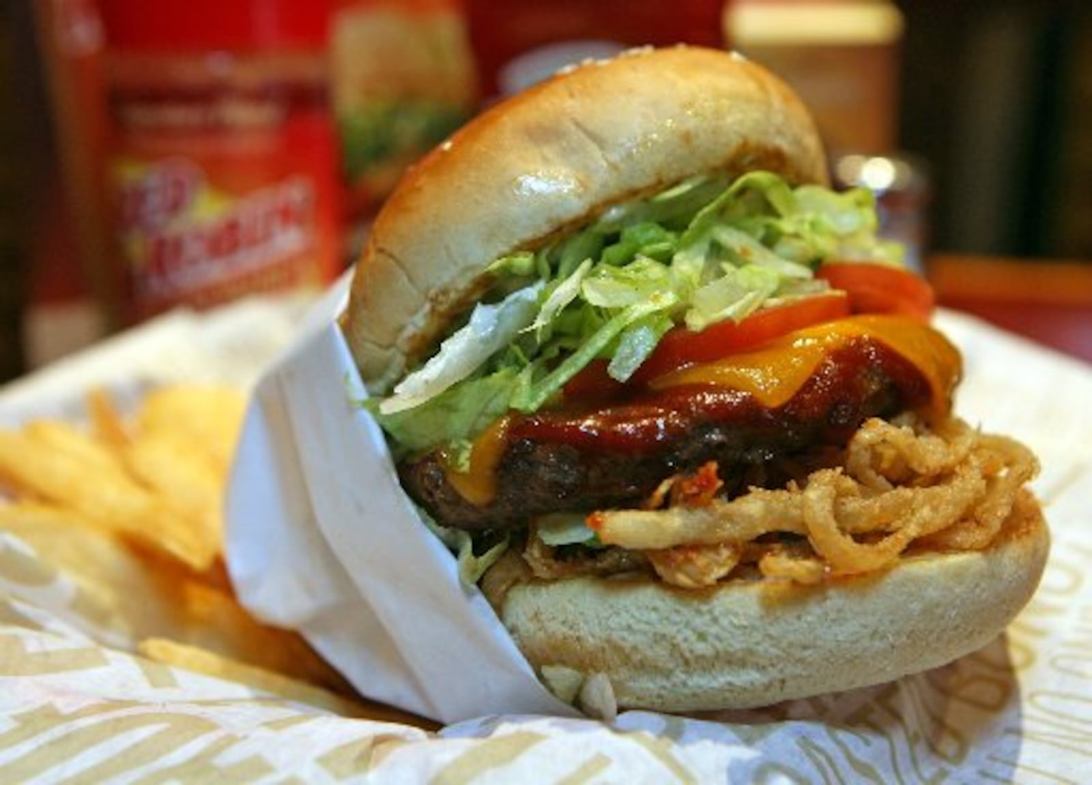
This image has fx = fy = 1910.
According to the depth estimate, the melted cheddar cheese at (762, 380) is three hundred fifty-seven millimetres from the camera.
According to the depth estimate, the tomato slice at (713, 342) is three hundred sixty-seven millimetres from the camera.
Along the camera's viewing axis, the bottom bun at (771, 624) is three hundred fifty-two millimetres out.
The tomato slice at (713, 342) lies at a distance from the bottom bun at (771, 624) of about fifty-six millimetres.
